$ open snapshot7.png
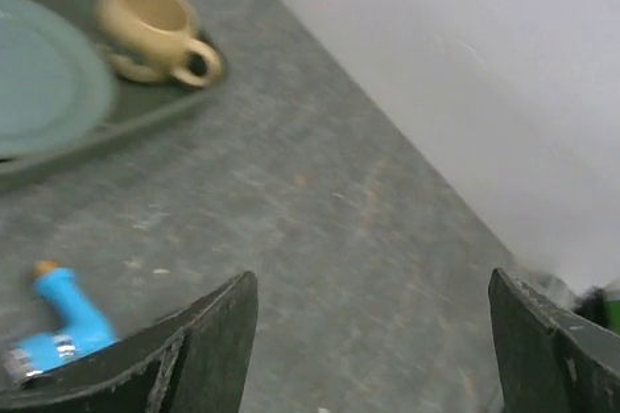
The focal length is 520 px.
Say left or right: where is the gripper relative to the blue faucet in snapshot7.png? right
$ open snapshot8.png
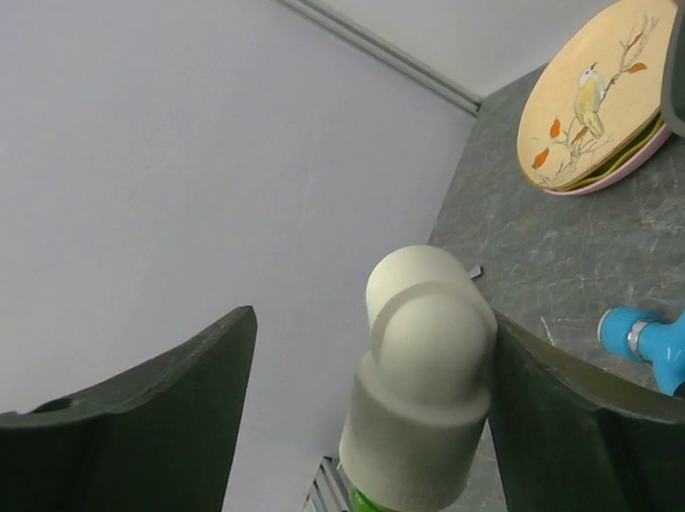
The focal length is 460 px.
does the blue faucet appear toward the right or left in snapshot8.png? right
